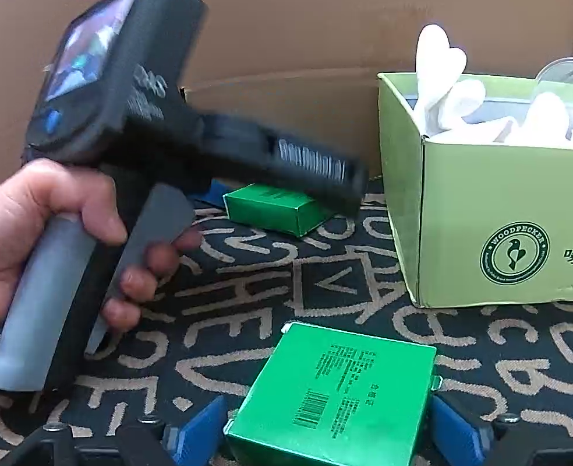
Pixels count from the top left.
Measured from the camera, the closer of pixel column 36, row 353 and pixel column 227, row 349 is pixel column 36, row 353.
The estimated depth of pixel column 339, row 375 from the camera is 4.8in.
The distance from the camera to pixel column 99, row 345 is 7.6in.
